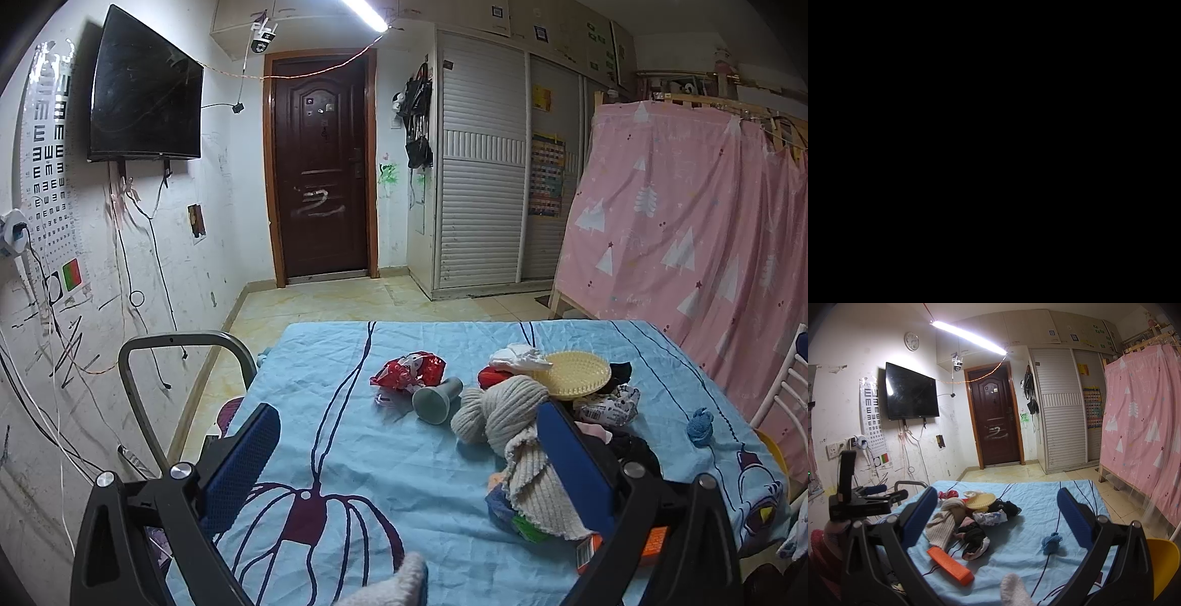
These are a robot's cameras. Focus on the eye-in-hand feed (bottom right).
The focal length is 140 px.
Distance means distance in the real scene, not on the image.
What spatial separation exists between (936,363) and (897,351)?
3.191 ft

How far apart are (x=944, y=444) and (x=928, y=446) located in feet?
1.513

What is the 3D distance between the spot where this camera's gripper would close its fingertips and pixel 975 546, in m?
0.142

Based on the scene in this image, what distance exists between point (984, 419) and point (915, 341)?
6.305ft

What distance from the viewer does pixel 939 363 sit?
1926 mm

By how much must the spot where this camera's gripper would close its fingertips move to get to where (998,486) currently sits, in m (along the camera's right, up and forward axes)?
(0.002, -0.082, 0.333)

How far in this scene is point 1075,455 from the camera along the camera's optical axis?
2.070 m

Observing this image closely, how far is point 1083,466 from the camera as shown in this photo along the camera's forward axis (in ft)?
6.802

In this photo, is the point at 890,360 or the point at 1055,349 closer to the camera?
the point at 890,360

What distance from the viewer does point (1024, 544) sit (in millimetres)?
213

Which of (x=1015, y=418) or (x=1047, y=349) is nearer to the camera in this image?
(x=1047, y=349)

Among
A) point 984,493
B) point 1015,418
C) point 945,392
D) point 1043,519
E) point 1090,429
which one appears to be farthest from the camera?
point 1015,418

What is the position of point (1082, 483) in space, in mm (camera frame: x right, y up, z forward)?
(256, -100, 368)

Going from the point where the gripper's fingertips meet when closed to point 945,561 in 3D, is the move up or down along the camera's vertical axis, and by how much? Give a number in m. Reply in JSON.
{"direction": "down", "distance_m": 0.133}

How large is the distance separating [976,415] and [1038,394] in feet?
4.373

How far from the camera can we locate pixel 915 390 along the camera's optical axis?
51.82 inches

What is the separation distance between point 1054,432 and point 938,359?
2.179 metres

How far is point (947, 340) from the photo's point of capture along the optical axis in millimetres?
1776

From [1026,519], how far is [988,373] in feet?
9.240

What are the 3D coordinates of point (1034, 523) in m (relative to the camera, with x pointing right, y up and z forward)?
(0.078, -0.153, 0.263)

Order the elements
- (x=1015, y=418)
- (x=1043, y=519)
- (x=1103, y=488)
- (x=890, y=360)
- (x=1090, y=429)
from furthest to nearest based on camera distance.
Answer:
1. (x=1015, y=418)
2. (x=1090, y=429)
3. (x=1103, y=488)
4. (x=890, y=360)
5. (x=1043, y=519)

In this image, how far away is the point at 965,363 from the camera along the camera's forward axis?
2.190 meters

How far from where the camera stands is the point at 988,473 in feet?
8.696

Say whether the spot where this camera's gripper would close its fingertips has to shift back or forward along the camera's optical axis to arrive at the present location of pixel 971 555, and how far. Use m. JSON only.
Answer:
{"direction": "forward", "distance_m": 0.049}

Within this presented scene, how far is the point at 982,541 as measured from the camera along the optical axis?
0.669ft

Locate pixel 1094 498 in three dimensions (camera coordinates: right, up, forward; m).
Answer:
(0.242, -0.121, 0.285)
